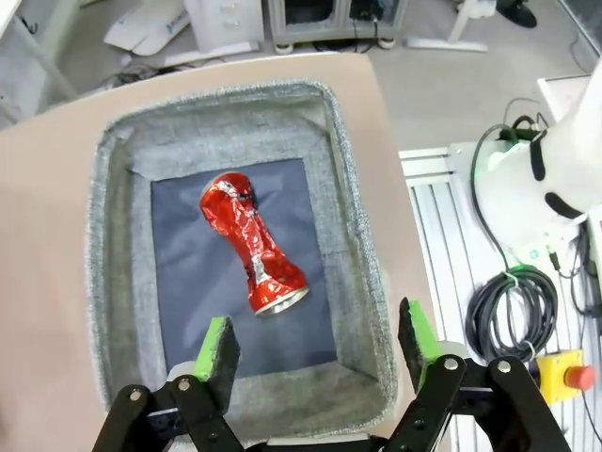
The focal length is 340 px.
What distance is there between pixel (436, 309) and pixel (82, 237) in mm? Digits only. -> 461
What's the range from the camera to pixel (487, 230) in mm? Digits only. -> 452
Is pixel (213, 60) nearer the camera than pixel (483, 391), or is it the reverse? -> pixel (483, 391)
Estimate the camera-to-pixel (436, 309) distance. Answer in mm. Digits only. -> 446
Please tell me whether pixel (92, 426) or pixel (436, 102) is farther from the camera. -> pixel (436, 102)
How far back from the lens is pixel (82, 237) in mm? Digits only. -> 325
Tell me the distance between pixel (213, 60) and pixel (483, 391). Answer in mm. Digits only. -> 1624
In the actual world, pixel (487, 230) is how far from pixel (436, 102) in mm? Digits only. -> 1135
